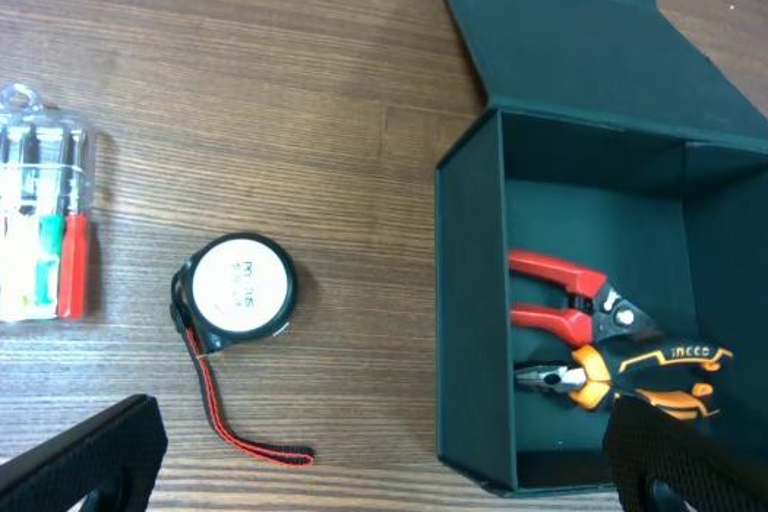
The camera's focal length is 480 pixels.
- Would someone who claims the tape measure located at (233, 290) lies right of the image centre be mistaken?
= yes
- In a selfie-style mirrored version of this photo, is the box located at (613, 170) on the left side?
= yes
- If the robot's leftward approach in the camera view was meant to end in line with the tape measure, which error did it make, stopped short or overshot?
= stopped short
